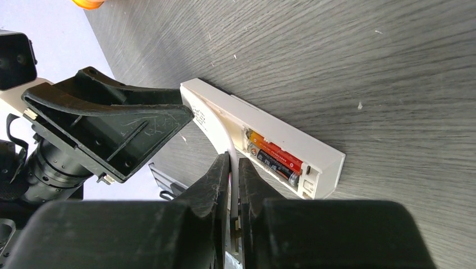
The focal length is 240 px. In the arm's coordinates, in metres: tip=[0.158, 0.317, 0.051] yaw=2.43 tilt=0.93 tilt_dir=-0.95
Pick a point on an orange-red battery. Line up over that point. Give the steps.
Orange-red battery: pixel (286, 159)
Where the gripper would land: (256, 150)
Offset right in the image ~ 0.023 m
Offset up in the image ~ 0.010 m (measured in the arm's xy plane; from this camera angle, the point appears below the landing spot)
Image right, in the arm's axes = (cos(yaw), sin(yaw)) = (cos(2.43), sin(2.43)) = (-0.757, 0.653)
Image up, in the arm's axes = (-sin(yaw), cos(yaw)) = (-0.653, -0.757)
Move = offset right * image right + offset up * image up = 0.023 * (-0.757, 0.653) + 0.010 * (-0.653, -0.757) = (-0.024, 0.007) m
Target = tip + move = (0.158, 0.317) + (-0.024, 0.007) = (0.134, 0.324) m
Length of the move = sqrt((-0.024)**2 + 0.007**2) = 0.025 m
Lined up before the move (within 0.02 m)? 0.025 >= 0.02, so no
